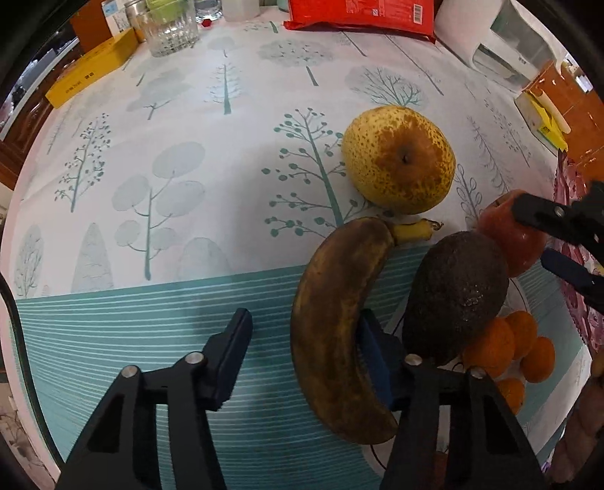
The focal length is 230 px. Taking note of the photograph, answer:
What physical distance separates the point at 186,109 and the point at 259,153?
94 mm

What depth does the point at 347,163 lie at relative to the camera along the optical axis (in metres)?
0.125

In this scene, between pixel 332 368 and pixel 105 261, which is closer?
pixel 332 368

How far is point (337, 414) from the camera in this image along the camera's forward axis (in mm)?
91

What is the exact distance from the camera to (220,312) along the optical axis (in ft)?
0.411

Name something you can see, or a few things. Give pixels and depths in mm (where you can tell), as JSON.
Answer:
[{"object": "yellow box", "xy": [94, 68]}, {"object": "yellow spotted pear", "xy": [399, 160], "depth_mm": 105}, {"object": "glass jar", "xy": [170, 26]}, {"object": "dark avocado", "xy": [457, 294], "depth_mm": 92}, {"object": "brown overripe banana", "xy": [339, 323], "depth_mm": 99}, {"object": "red apple", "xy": [509, 237]}]

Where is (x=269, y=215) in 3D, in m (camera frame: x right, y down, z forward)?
(-0.019, -0.025, 0.141)

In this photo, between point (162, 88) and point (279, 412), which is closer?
point (279, 412)

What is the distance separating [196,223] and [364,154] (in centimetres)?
10.7

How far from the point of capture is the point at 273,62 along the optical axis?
18.1 cm

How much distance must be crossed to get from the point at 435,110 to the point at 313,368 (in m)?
0.266

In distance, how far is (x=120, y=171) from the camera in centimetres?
14.1

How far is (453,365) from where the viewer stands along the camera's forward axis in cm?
12.6

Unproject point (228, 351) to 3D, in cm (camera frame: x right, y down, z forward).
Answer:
(-2.8, 3.7, 8.2)

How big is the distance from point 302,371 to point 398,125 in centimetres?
13.0

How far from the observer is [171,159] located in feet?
0.477

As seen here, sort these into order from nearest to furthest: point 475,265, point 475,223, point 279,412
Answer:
point 475,265 → point 279,412 → point 475,223

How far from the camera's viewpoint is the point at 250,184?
0.144 m
